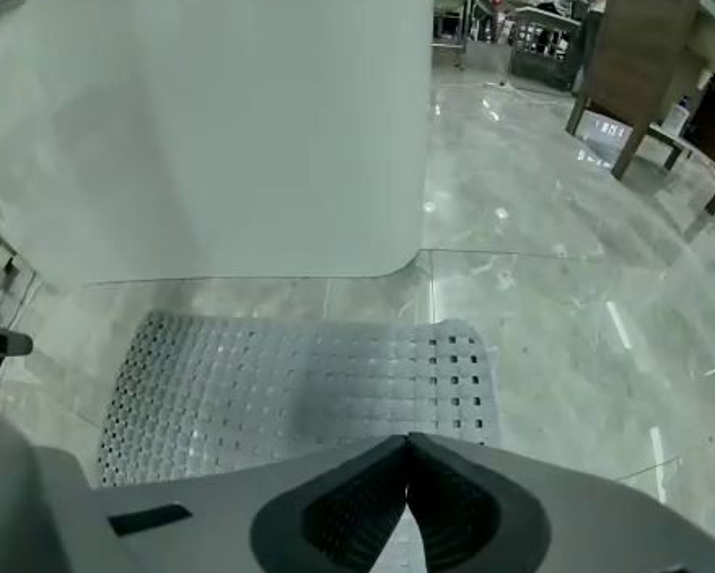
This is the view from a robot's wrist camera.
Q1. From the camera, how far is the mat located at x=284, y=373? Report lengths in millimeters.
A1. Around 333 mm.

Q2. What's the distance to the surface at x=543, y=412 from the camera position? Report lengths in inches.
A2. About 9.2 in.

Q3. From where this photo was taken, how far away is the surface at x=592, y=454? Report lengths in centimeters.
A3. The surface at x=592, y=454 sits about 18.0 cm away.

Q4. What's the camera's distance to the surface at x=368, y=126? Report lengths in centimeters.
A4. Roughly 23.8 cm.

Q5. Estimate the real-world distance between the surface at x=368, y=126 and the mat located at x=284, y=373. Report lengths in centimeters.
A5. 32.3 cm or so.

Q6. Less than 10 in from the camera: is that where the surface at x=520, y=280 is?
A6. Nope

